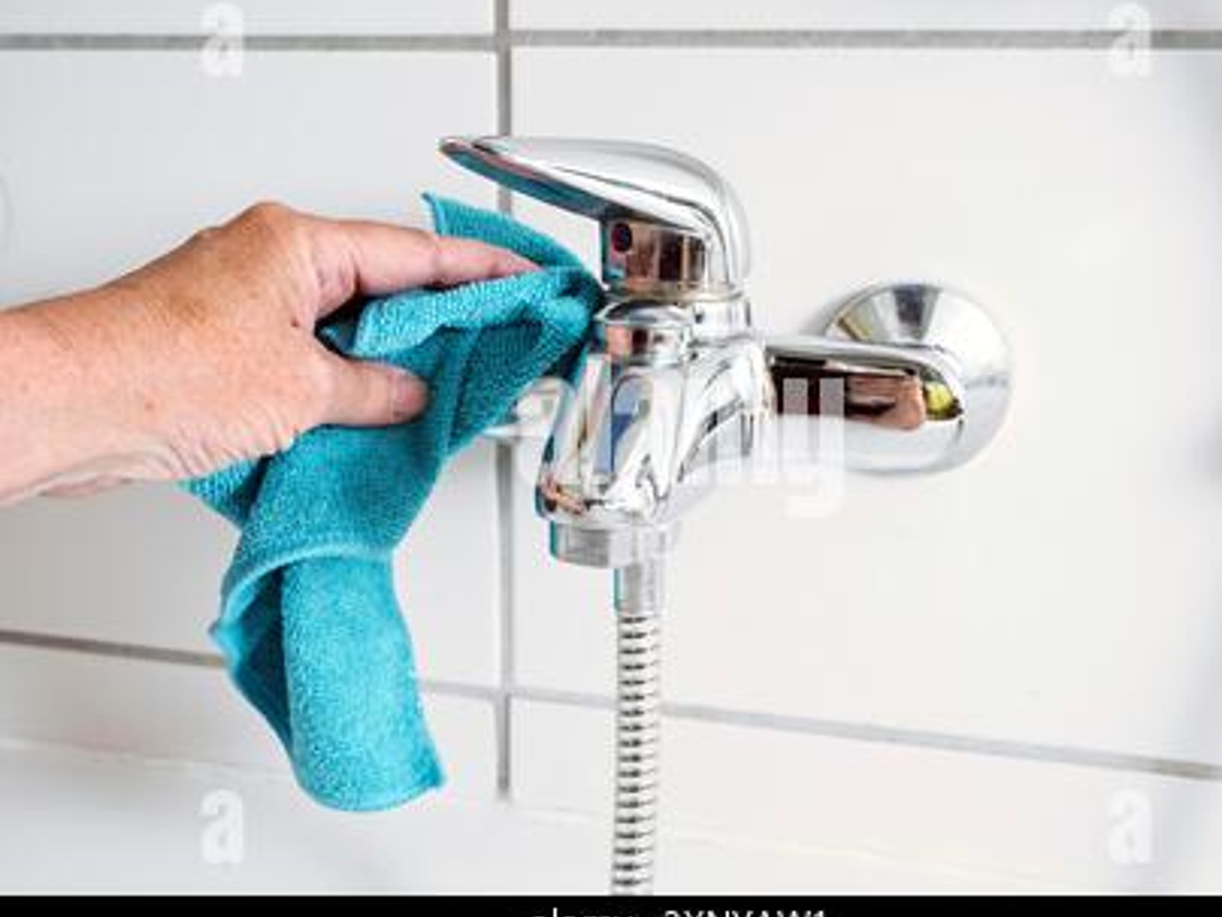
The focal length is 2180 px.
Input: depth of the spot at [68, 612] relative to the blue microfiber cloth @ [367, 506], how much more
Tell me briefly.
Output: Around 18.8 cm, I think.
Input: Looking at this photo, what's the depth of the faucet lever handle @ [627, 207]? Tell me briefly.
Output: Roughly 68.4 cm.
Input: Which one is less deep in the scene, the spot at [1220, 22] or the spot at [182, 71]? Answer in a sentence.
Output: Pretty sure it's the spot at [1220, 22].
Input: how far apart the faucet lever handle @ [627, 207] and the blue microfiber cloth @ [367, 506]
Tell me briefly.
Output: About 15.0 cm, straight-line.
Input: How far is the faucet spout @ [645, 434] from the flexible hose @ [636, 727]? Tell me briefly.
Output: 11.8 cm
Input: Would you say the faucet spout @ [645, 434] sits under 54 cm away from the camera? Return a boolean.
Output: False
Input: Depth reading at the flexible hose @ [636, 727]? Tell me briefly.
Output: 74.6 cm, roughly.
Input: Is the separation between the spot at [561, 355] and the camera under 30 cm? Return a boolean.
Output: False
